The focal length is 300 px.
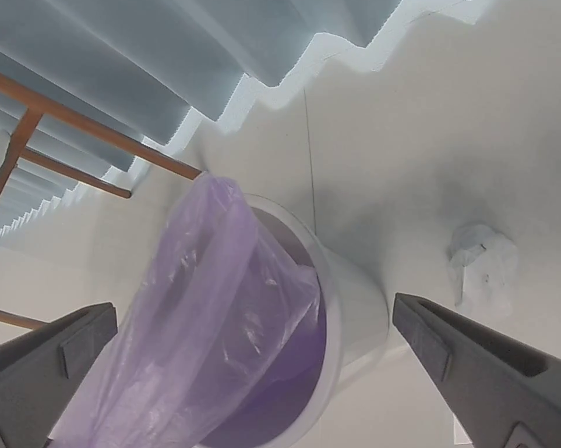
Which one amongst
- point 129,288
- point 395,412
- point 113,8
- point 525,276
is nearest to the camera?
point 525,276

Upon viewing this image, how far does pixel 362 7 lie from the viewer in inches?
16.32

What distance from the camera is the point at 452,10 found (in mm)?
433

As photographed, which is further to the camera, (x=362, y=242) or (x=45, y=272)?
(x=45, y=272)

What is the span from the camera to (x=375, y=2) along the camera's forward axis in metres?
0.423

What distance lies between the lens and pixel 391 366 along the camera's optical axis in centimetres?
37.2

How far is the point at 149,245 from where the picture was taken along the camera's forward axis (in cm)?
74.1

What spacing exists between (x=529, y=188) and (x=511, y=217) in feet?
0.146

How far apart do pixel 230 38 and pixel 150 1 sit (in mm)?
183

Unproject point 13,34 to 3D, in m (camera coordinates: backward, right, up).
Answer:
(-0.391, -0.538, 0.352)

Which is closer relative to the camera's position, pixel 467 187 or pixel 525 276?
pixel 525 276

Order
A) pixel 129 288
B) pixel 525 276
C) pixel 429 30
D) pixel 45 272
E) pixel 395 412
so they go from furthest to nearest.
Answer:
pixel 45 272 > pixel 129 288 > pixel 429 30 > pixel 395 412 > pixel 525 276

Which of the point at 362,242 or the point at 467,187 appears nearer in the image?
the point at 467,187

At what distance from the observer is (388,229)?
42.3 cm

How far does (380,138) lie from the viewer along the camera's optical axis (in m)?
0.466

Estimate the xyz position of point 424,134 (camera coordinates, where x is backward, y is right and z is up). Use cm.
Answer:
(-42.5, 22.2, 12.7)

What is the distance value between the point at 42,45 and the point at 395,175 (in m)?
0.726

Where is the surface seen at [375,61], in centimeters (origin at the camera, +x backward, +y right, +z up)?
(-50.7, 18.5, 29.6)

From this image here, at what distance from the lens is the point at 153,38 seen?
18.87 inches

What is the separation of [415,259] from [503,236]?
0.113m

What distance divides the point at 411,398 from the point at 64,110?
655mm

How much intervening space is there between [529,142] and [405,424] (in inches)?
15.43

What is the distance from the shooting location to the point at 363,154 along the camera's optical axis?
0.478 m
